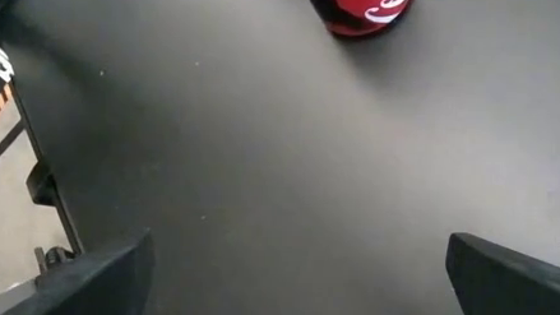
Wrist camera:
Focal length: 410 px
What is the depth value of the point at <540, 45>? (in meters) about 0.234 meters
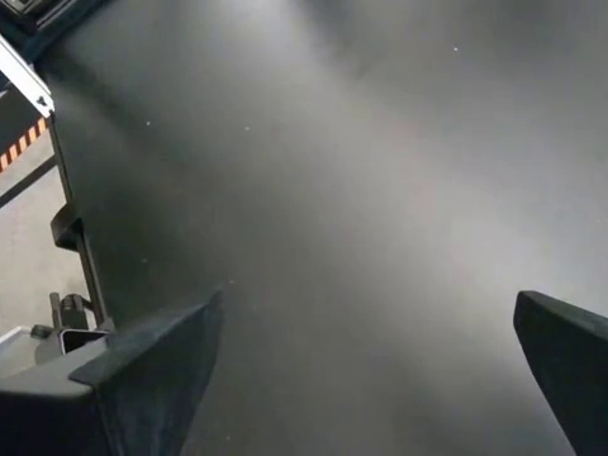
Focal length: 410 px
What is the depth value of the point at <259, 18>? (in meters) about 0.391 meters
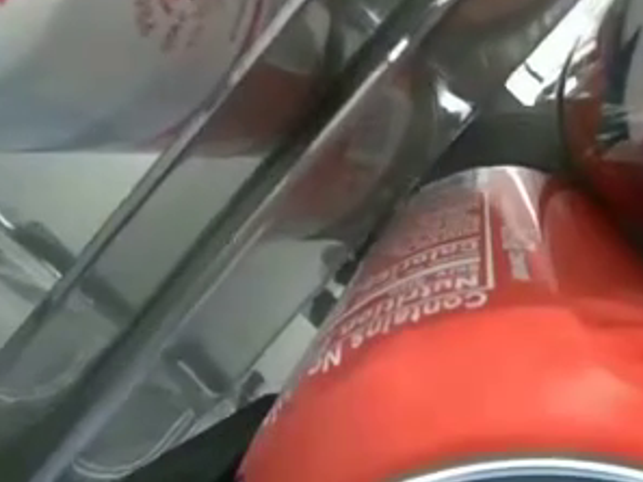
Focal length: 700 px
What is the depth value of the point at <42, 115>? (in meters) about 0.094 meters
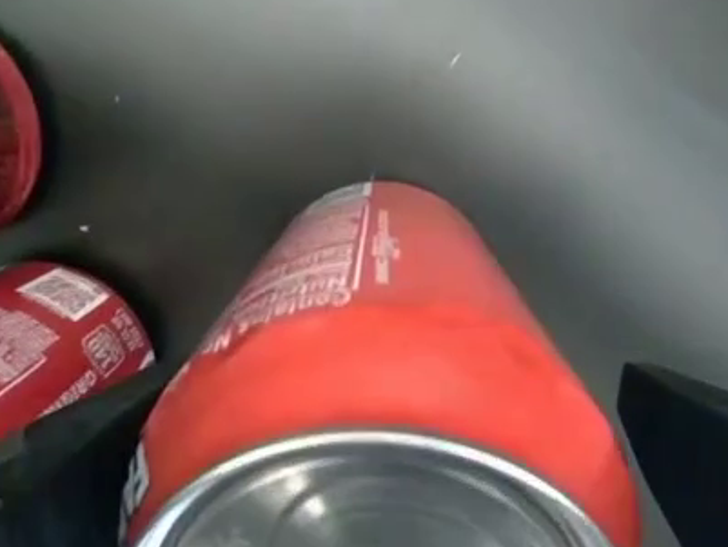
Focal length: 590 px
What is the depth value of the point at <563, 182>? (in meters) about 0.162 meters
